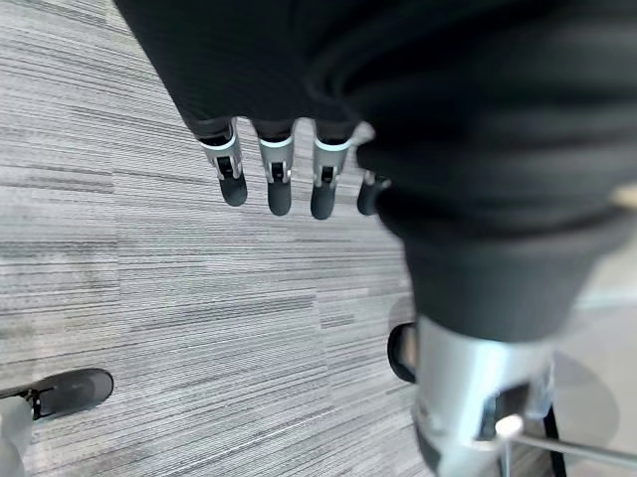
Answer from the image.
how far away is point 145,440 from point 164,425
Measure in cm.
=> approximately 3.5 cm
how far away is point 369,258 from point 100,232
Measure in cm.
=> approximately 64.8 cm
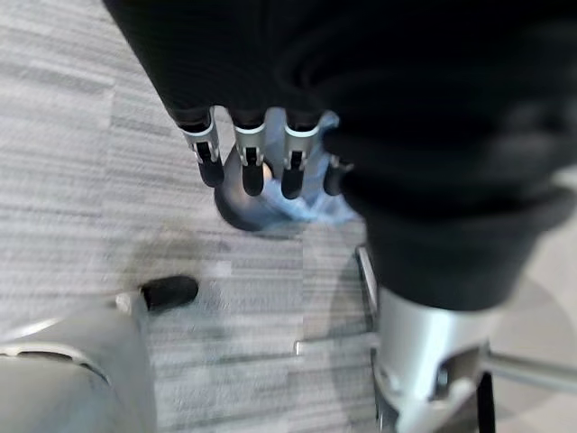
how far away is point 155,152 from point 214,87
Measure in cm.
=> approximately 59.5 cm
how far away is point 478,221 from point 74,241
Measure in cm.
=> approximately 64.3 cm
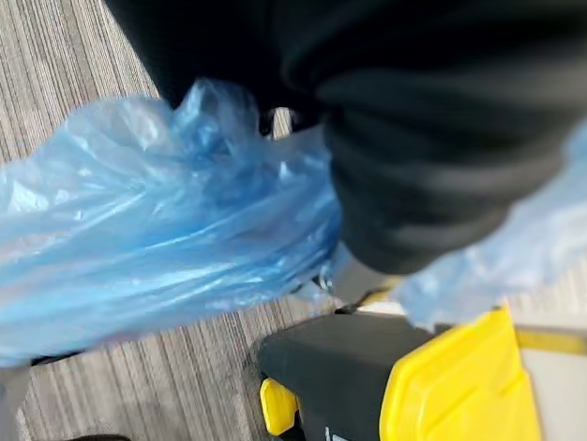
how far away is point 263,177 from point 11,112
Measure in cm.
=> approximately 66.1 cm
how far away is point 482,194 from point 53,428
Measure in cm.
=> approximately 70.3 cm
